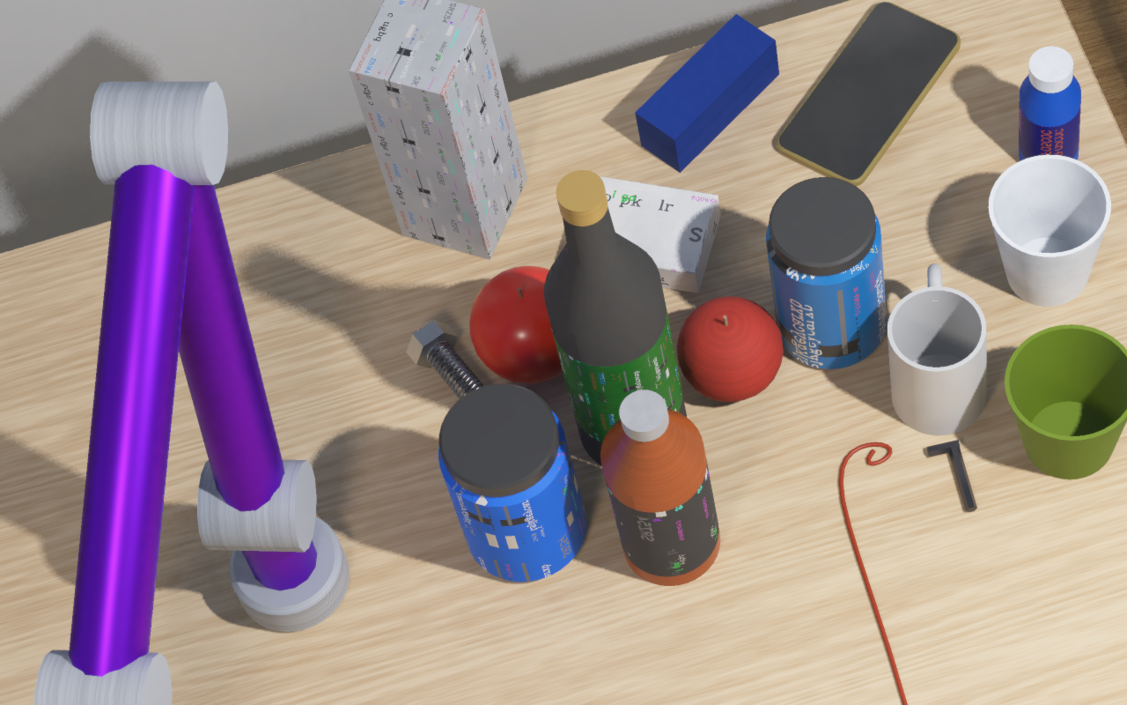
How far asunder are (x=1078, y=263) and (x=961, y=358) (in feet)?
0.35

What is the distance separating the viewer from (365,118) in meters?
2.01

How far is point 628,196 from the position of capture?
210.2 centimetres

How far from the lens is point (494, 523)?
1.91m

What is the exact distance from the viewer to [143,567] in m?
1.68

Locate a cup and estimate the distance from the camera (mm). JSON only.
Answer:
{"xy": [1069, 398], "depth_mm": 2000}

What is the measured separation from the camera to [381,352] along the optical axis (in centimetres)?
209.7

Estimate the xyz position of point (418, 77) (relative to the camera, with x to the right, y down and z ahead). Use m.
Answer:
(-0.097, -0.183, 1.952)

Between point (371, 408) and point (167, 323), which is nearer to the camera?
point (167, 323)

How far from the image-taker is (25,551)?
6.736ft

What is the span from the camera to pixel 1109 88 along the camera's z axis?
2.98m

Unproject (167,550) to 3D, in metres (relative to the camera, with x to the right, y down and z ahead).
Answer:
(-0.275, 0.138, 2.039)

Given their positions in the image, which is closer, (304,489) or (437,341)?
(304,489)

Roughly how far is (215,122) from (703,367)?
1.485 ft

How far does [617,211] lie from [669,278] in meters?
0.06

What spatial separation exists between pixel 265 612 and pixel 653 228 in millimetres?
391

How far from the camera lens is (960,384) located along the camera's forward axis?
1950mm

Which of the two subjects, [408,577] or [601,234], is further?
[408,577]
